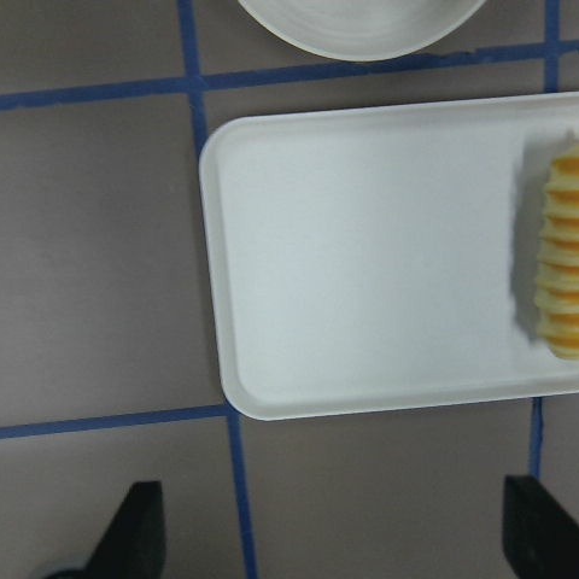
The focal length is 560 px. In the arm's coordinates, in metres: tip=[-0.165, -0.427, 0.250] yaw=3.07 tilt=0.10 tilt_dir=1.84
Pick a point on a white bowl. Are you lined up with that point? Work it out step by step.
White bowl: pixel (335, 29)
Where the gripper would land: (292, 295)
Offset right in the picture ~ 0.031 m
Offset up in the picture ~ 0.178 m
Picture right, in the arm's axes = (cos(yaw), sin(yaw)) = (cos(3.07), sin(3.07)) = (-0.997, 0.072)
Picture up, in the arm's axes = (-sin(yaw), cos(yaw)) = (-0.072, -0.997)
Move = offset right * picture right + offset up * picture up = 0.031 * (-0.997, 0.072) + 0.178 * (-0.072, -0.997) = (-0.044, -0.175) m
Goal = tip + move = (-0.165, -0.427) + (-0.044, -0.175) = (-0.209, -0.602) m
Length of the move = sqrt((-0.044)**2 + (-0.175)**2) = 0.180 m
Lined up (within 0.02 m)? 0.180 >= 0.02, so no
